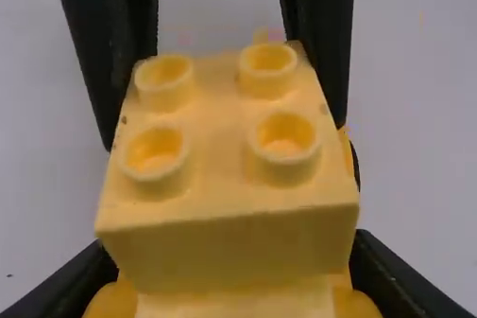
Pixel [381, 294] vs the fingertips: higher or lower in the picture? Lower
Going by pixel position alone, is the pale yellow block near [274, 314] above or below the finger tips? Below
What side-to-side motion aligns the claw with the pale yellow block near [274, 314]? Right: 7 mm
